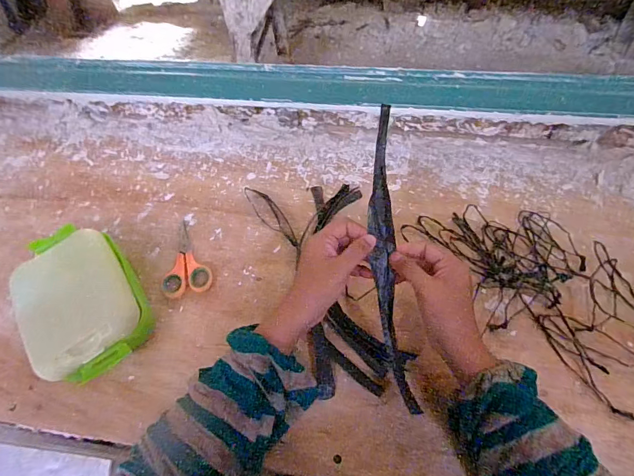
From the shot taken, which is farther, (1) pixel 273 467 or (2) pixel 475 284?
(2) pixel 475 284

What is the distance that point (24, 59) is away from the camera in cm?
71.2

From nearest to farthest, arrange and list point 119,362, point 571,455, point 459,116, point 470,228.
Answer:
point 571,455 → point 119,362 → point 470,228 → point 459,116

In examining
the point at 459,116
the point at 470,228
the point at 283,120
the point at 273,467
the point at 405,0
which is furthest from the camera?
the point at 405,0

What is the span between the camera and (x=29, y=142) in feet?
2.18

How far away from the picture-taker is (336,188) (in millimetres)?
564

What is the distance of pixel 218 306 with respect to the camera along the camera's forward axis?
18.76 inches

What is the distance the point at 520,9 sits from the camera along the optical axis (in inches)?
81.98

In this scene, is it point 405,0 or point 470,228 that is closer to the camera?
point 470,228

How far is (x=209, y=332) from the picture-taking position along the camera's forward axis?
0.46 meters

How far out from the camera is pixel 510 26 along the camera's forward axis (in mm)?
2120

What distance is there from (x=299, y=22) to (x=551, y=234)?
2146 millimetres

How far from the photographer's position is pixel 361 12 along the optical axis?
7.188 feet

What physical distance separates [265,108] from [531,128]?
1.336ft

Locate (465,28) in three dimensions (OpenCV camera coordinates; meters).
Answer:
(0.826, -1.169, 2.164)

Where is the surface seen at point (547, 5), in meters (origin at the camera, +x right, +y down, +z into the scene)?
(1.210, -1.221, 2.039)

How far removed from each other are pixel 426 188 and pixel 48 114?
2.183 ft

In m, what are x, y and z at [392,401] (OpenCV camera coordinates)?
(0.079, 0.170, 0.403)

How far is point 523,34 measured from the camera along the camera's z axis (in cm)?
211.9

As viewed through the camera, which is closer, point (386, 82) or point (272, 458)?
point (272, 458)

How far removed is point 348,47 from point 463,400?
2.16 m

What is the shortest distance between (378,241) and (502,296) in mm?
177

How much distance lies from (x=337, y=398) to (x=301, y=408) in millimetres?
39
